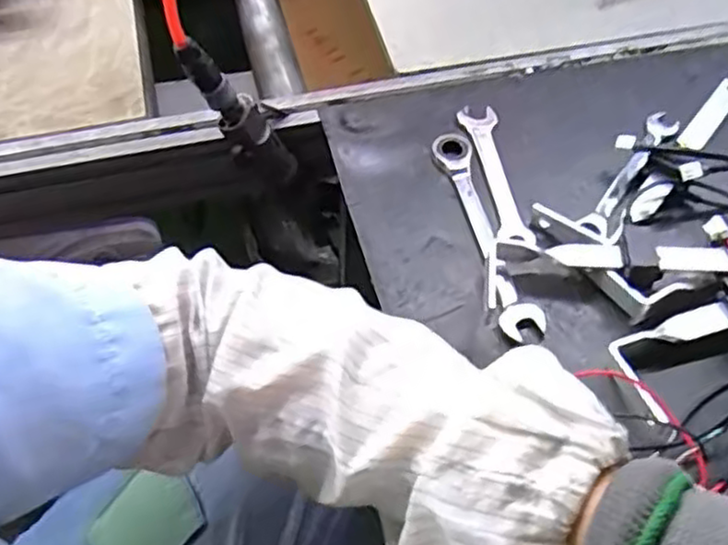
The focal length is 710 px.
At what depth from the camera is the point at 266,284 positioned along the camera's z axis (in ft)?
1.035

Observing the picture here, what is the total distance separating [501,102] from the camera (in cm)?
64.8

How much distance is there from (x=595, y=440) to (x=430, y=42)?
57.3 cm

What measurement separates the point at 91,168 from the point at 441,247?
320mm

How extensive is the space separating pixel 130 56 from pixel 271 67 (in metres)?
0.133

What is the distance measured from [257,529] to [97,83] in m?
0.453

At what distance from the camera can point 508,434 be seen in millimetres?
233

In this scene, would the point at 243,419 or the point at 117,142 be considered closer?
the point at 243,419

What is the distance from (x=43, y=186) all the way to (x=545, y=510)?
559 millimetres

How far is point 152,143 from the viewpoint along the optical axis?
63.7 centimetres

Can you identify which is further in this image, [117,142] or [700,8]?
[700,8]

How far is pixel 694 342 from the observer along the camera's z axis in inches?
20.02

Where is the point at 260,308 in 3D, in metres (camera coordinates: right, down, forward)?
(-0.044, 0.016, 0.304)

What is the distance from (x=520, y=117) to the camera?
639 mm

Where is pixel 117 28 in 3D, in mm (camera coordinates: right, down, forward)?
(-242, -239, 700)

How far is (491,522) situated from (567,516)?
0.91 inches

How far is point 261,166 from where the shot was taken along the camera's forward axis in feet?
2.158

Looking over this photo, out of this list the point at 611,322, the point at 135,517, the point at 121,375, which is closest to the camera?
the point at 121,375

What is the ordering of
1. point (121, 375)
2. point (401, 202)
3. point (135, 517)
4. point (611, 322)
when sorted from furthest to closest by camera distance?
point (401, 202)
point (611, 322)
point (135, 517)
point (121, 375)

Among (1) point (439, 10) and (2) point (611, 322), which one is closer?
(2) point (611, 322)

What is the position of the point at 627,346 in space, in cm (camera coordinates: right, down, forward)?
(18.4, 5.2, 50.0)

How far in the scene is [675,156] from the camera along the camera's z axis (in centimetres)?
57.7

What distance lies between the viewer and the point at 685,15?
73.5 cm
